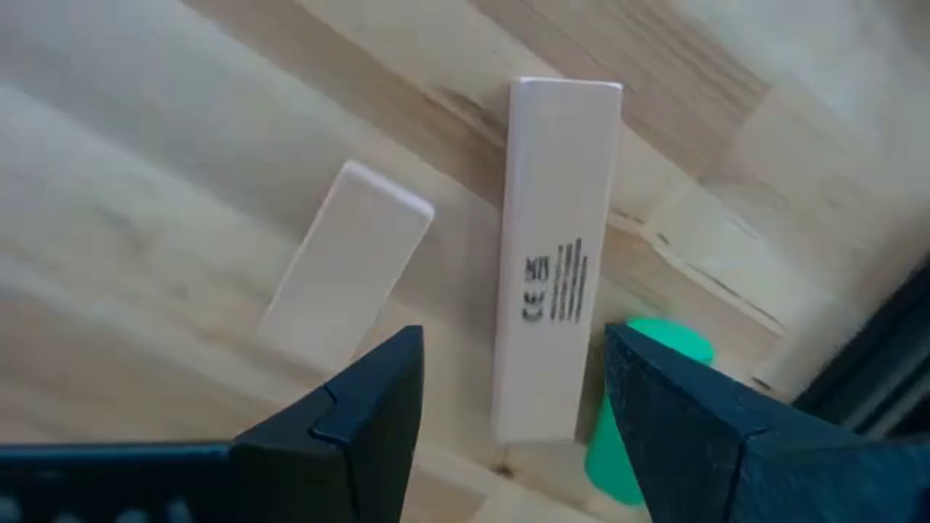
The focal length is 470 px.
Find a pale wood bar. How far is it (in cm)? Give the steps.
Location: (554, 254)
Opposite edges: (501, 259), (601, 265)
Apparent span = sqrt((601 - 501)**2 + (265 - 259)**2) = 100 px
Real span ~ 3.3 cm
Distance from the camera = focal length * real span / apparent span = 470 * 3.3 / 100 = 15.5 cm
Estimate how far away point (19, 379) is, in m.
0.156
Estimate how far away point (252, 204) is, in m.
0.149
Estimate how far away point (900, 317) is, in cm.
18.2
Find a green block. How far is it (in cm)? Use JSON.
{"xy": [613, 461], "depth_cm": 17.2}
